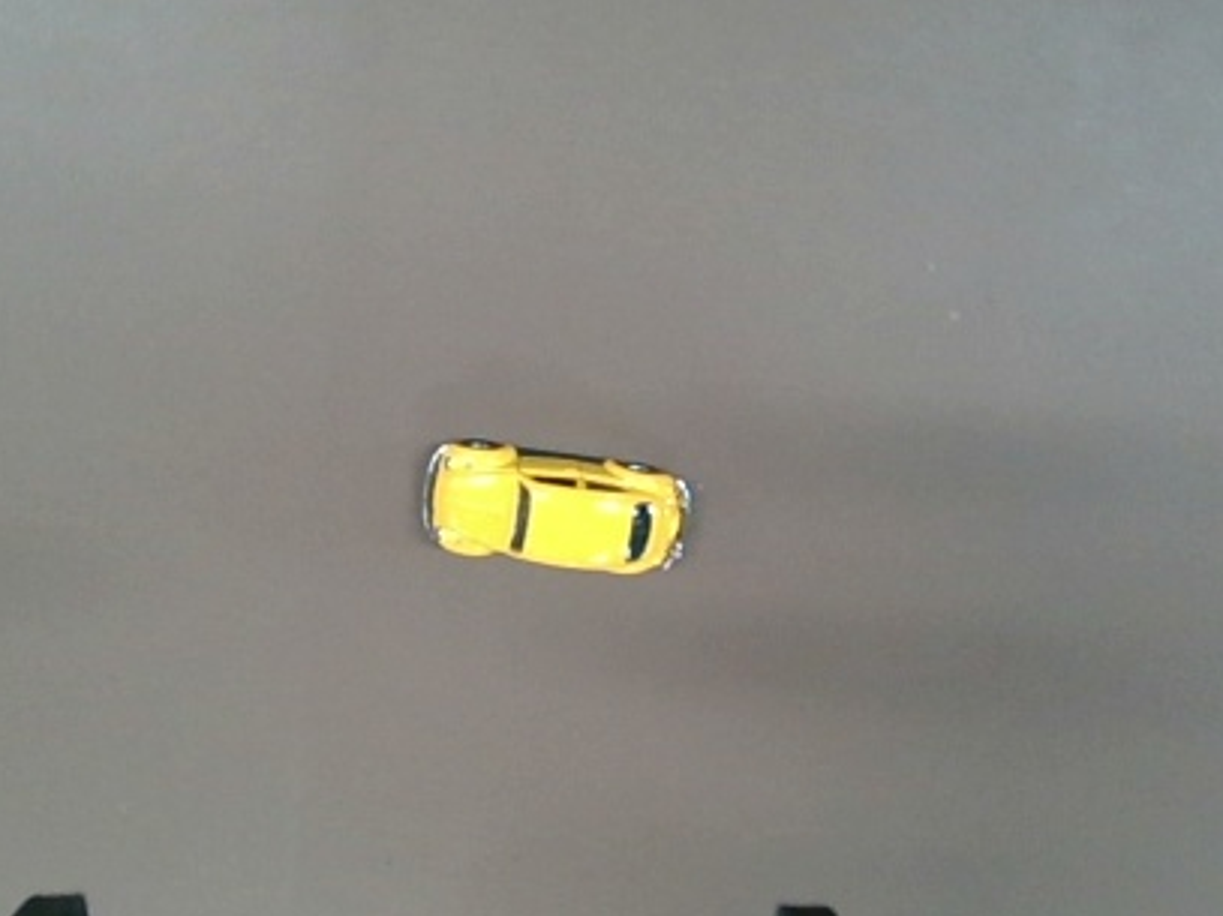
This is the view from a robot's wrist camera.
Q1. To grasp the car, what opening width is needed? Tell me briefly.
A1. My estimate is 4.8 cm.

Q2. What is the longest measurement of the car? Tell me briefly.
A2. Looks like 11.1 cm.

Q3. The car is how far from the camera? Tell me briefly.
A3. About 47.4 cm.

